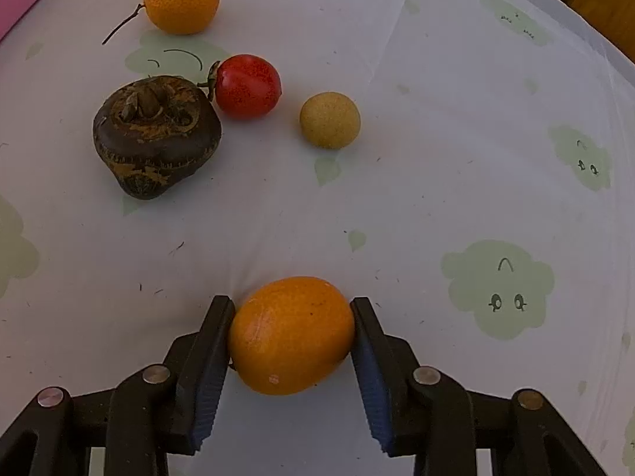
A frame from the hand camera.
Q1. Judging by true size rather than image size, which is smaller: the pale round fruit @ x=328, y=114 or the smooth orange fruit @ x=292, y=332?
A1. the pale round fruit

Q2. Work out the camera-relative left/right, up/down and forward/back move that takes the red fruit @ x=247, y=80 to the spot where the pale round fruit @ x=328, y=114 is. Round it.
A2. 0.03 m right, then 0.01 m down, then 0.00 m forward

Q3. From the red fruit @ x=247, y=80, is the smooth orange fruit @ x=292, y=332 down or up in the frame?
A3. down

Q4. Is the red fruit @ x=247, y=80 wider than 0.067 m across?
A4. no

